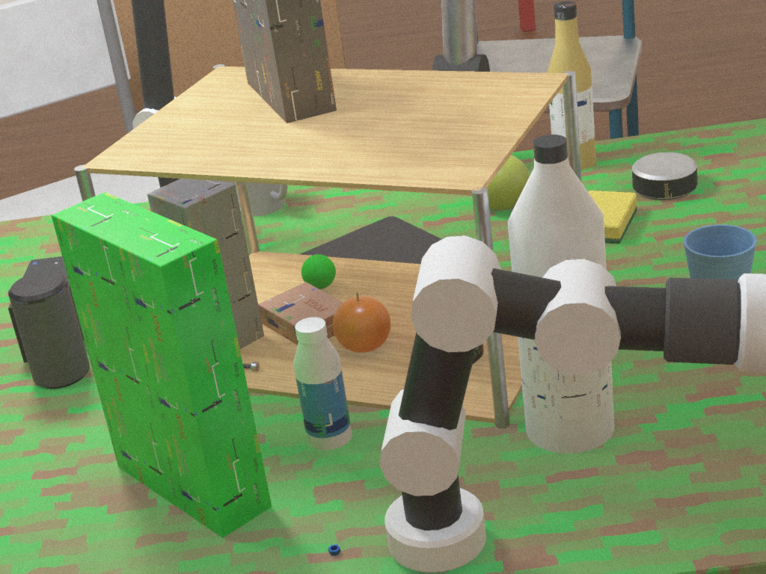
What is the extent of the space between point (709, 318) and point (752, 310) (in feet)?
0.11

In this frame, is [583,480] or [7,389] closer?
[583,480]

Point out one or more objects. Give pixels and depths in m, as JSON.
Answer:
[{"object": "box", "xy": [297, 309], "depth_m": 1.570}, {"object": "ball", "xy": [319, 271], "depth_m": 1.638}]

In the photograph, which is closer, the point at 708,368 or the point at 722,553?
the point at 722,553

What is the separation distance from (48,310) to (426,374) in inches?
22.20

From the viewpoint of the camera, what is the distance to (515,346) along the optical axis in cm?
148.9

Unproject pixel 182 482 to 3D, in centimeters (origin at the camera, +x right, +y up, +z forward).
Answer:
(-19.0, -18.6, 127.9)

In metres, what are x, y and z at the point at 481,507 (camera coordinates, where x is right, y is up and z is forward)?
(0.088, -0.197, 1.204)

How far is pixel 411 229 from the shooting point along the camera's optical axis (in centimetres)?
179.1

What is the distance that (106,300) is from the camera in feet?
4.06

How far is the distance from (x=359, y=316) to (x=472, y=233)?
32.8 centimetres

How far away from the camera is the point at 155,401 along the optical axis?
124.8 centimetres

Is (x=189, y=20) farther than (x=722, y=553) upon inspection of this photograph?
Yes

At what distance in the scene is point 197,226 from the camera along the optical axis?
146.6 centimetres

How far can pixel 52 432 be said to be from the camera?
146.3 cm

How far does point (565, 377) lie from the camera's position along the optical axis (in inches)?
50.07

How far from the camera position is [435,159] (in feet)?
4.34

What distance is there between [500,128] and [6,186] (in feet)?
9.88
